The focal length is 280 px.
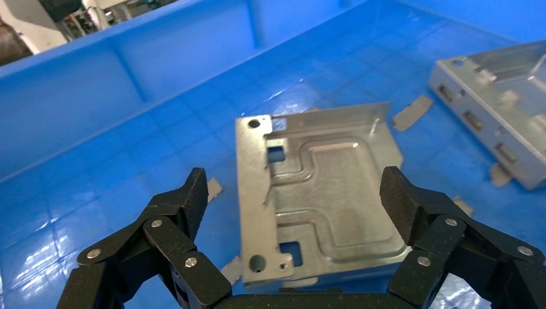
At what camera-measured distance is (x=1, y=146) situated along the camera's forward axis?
12.84 inches

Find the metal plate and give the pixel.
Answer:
(322, 200)

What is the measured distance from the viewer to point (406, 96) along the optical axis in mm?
375

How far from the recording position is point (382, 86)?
39.0cm
